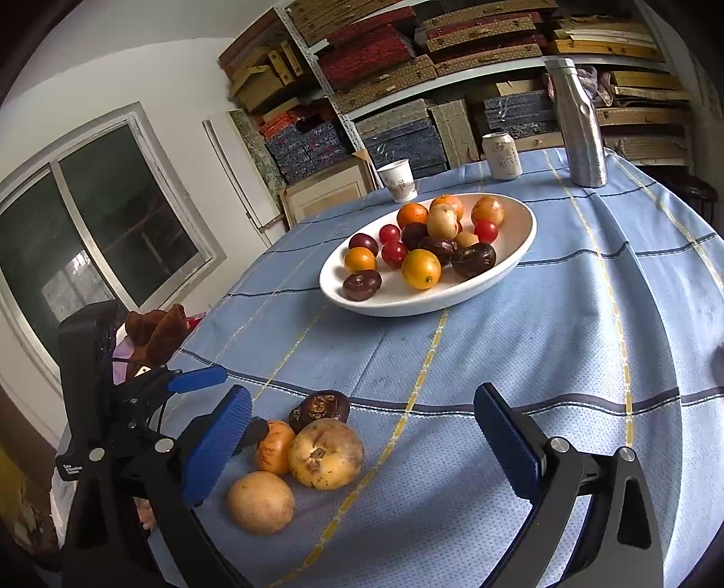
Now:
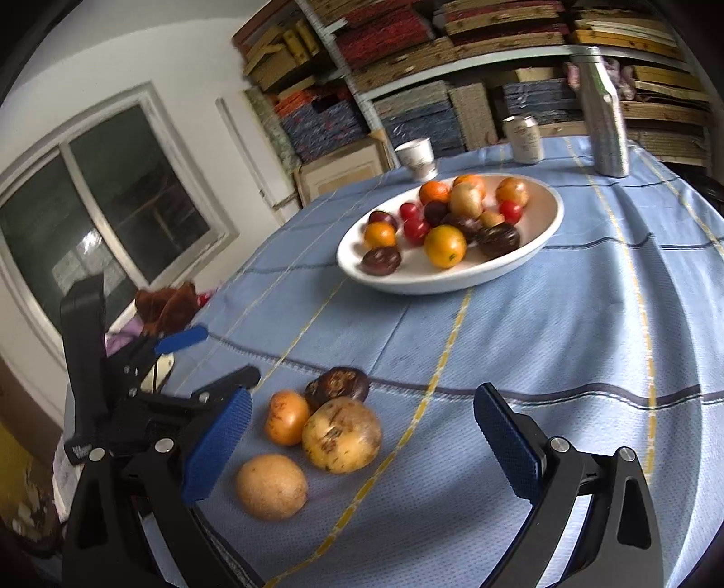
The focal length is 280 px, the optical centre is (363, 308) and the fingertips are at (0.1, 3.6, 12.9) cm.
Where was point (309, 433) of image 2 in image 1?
[295, 454]
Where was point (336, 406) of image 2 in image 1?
[320, 428]
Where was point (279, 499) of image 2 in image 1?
[268, 513]
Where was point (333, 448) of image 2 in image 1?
[317, 469]
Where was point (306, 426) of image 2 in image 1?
[291, 447]
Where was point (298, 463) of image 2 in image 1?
[285, 480]
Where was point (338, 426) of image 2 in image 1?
[321, 447]
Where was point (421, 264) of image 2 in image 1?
[399, 286]
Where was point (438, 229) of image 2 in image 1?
[414, 253]
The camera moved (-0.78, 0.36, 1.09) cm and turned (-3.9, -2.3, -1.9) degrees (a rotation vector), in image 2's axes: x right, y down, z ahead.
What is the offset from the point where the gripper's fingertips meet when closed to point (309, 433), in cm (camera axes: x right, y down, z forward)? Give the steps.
In image 1: (295, 454)
Lens distortion: too large to triangulate
Depth ≈ 14.0 cm
Right of the camera ≈ -3.0 cm
Down from the camera ≈ 6.8 cm
From the fingertips = (right, down, depth) − fingertips = (-3.0, 6.8, 14.0) − (0.1, 3.6, 12.9) = (-3.1, 3.2, 1.1) cm
Between the fingers? no
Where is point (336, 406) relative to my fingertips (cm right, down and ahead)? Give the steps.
In image 1: (320, 428)
Lens distortion: small
Without the rotation = (320, 428) rotated by (3.9, 2.3, 1.9) degrees = (329, 404)
Parallax in x = 329 − 336 = -7 px, too small to triangulate
Depth ≈ 14.9 cm
Right of the camera ≈ -1.5 cm
Down from the camera ≈ 5.5 cm
From the fingertips = (right, down, depth) − fingertips = (-1.5, 5.5, 14.9) − (0.1, 3.6, 12.9) = (-1.6, 1.9, 2.0) cm
Between the fingers? no
